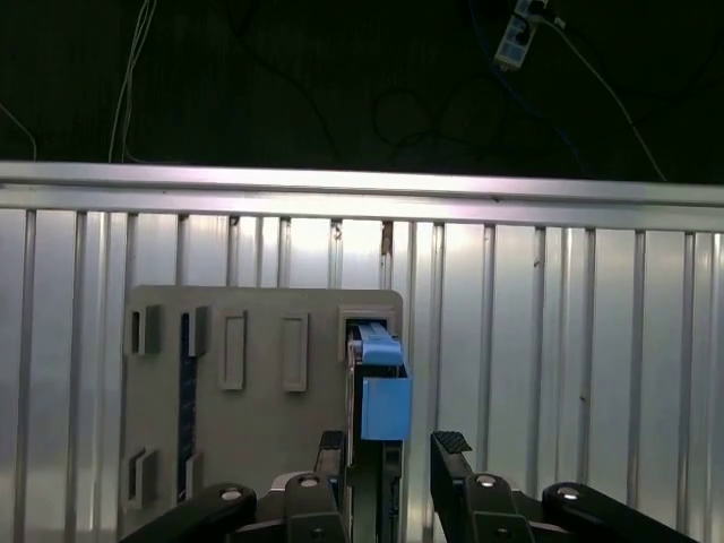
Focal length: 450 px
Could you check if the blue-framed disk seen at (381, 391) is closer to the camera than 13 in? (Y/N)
Y.

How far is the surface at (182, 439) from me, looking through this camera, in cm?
31.7 cm.

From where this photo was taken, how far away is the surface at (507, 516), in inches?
3.8 in.

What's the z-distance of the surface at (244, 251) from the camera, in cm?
35.0 cm.

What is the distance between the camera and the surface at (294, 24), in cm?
119.0 cm.

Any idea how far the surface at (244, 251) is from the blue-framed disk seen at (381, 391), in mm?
200 mm.

